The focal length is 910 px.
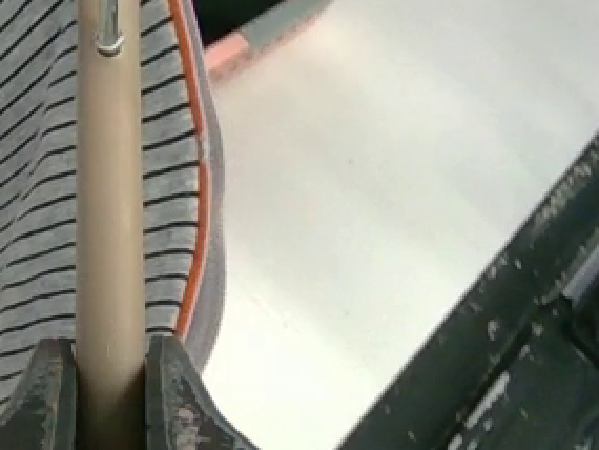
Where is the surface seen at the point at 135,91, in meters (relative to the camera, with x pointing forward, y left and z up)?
(0.139, 0.026, 0.021)

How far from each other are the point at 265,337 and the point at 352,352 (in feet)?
0.173

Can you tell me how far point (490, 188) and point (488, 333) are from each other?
0.103m

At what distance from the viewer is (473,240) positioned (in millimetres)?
609

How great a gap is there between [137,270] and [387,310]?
43.6 cm

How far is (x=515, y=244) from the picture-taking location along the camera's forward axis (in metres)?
0.629

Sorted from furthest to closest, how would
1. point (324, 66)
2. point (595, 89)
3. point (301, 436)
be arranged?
point (595, 89) > point (324, 66) > point (301, 436)

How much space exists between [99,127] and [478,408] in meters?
0.451

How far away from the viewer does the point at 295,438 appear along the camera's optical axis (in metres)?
0.492

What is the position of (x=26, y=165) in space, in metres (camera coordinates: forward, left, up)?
(0.177, 0.055, 0.012)

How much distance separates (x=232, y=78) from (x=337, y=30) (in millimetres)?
99

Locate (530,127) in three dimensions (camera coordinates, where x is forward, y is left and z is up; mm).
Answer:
(678, -157, 68)

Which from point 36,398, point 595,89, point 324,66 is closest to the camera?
point 36,398

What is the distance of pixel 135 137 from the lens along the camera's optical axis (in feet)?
0.449

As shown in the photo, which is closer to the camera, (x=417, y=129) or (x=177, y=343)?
(x=177, y=343)

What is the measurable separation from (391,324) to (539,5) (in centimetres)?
32.2

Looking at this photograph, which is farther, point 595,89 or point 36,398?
point 595,89

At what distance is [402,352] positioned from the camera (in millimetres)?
548

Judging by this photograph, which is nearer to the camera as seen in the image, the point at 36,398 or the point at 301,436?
the point at 36,398

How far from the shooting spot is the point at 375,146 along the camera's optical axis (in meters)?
0.610

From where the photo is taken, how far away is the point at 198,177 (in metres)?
0.148

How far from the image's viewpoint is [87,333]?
0.125 meters

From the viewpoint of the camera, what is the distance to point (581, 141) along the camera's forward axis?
69.3 centimetres
